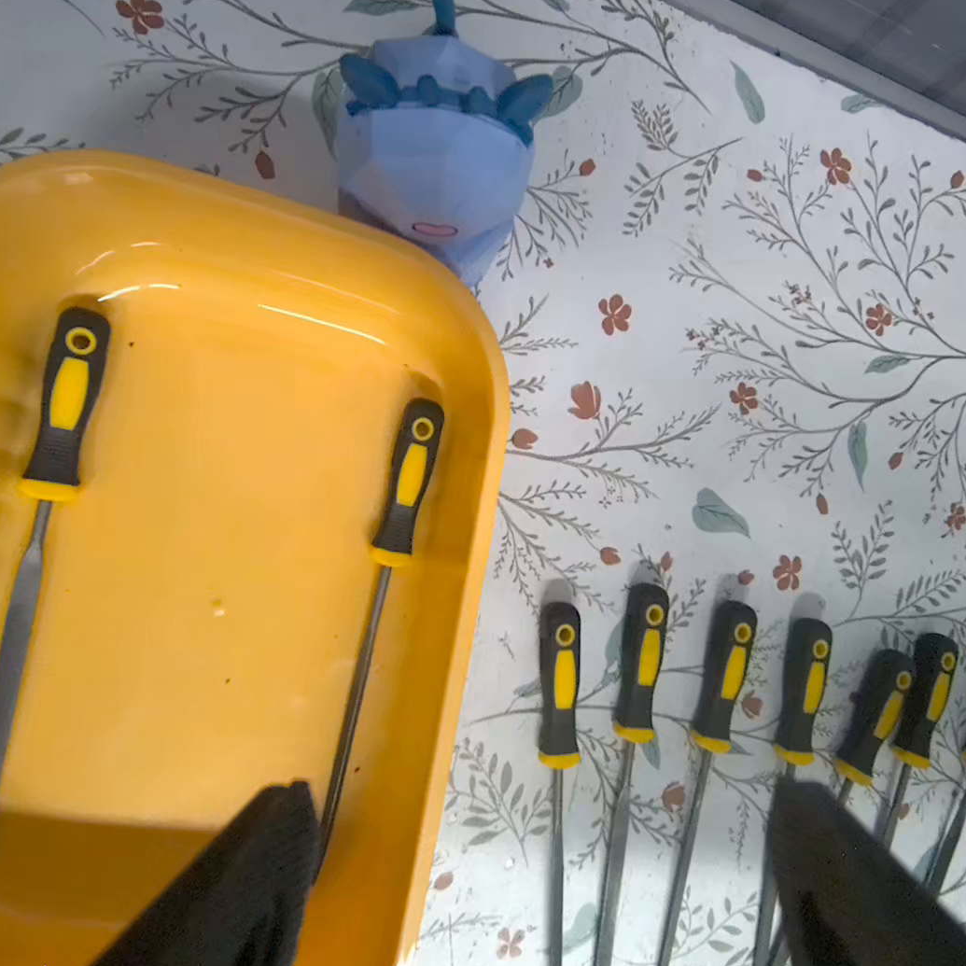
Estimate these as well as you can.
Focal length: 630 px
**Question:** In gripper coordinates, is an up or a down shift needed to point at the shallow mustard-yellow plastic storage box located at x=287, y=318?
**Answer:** up

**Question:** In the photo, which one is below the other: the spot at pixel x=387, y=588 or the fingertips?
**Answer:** the fingertips

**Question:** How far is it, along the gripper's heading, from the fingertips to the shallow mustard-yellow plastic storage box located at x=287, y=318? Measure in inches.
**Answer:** 7.0 inches

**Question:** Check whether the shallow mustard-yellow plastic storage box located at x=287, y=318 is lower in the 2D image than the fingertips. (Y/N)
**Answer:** N

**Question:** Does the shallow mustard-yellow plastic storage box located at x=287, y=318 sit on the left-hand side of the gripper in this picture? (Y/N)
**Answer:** Y

